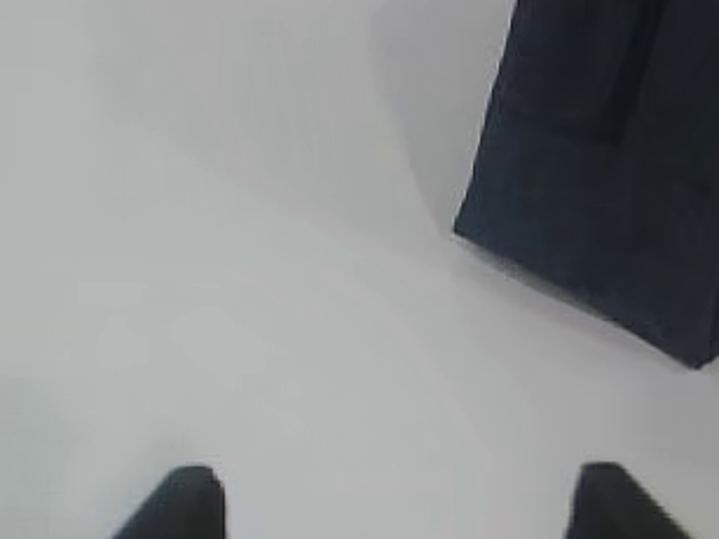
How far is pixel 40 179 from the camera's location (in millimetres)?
531

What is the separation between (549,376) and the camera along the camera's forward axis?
45.8cm

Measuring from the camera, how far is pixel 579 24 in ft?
1.319

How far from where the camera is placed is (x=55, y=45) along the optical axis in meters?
0.593

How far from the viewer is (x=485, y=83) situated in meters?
0.574

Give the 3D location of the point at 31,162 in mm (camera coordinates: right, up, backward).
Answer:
(-153, 50, -538)

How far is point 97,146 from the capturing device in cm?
54.5

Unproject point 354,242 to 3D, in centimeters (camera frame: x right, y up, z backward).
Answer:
(-0.2, 1.2, -50.6)

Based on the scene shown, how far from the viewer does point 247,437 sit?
441 millimetres

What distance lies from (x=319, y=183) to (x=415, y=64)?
0.097 metres

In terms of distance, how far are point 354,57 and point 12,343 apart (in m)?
0.228

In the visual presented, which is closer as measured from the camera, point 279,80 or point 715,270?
point 715,270

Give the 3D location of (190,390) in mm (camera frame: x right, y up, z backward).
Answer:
(-66, -47, -455)

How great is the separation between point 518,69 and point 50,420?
8.76 inches

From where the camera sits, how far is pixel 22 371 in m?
0.461

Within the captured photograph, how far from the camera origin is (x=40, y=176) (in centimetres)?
53.1

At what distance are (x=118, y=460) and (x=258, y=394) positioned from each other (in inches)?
2.30

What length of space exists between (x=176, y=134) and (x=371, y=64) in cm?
10.7

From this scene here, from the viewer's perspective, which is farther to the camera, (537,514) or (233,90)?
(233,90)

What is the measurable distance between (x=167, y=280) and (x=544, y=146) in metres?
0.170
